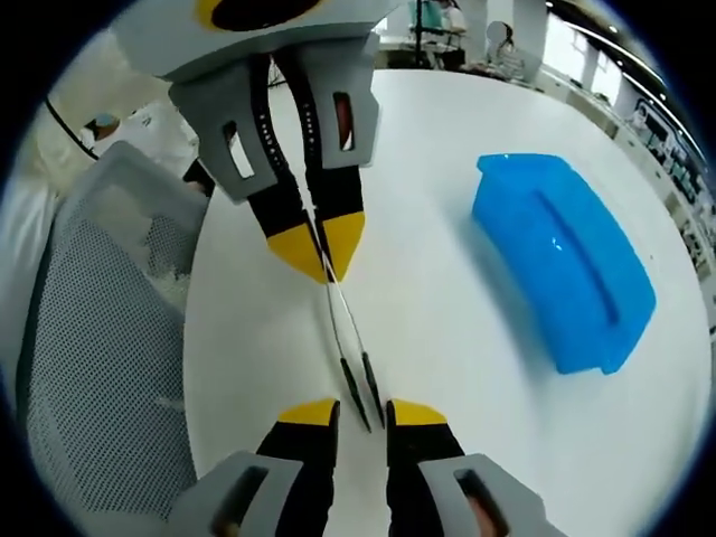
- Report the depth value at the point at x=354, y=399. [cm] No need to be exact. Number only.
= 12
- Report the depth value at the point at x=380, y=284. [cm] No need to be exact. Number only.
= 15
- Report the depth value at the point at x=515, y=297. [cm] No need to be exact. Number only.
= 14
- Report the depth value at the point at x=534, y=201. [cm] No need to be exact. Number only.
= 18
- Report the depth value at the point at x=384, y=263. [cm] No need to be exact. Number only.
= 16
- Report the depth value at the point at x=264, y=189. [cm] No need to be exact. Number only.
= 9
